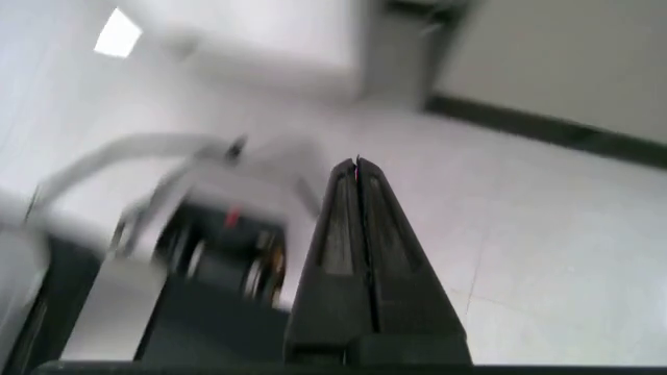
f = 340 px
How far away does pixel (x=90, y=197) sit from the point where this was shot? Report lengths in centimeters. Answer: 100.0cm
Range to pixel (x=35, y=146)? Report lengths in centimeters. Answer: 101.4cm
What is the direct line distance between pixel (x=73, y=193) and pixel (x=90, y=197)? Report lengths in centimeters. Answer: 5.3cm
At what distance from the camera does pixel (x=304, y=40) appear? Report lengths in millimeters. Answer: 897mm
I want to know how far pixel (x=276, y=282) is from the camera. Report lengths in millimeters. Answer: 888mm
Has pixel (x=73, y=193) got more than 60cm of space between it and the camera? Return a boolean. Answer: true
